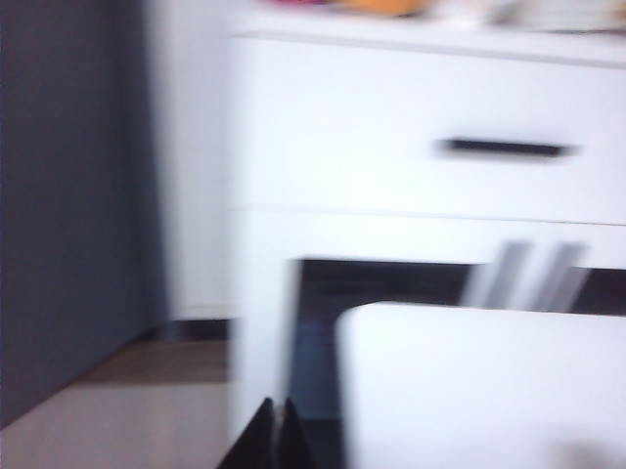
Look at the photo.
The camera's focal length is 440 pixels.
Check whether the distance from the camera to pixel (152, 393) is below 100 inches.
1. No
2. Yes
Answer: 2
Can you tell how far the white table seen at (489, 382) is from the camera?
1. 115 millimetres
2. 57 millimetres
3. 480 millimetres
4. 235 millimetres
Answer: 3
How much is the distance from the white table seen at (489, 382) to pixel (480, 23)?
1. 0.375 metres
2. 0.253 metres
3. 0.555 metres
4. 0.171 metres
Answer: 1
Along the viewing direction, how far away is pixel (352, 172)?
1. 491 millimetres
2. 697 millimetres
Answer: 1
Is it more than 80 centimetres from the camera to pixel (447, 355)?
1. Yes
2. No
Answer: 2
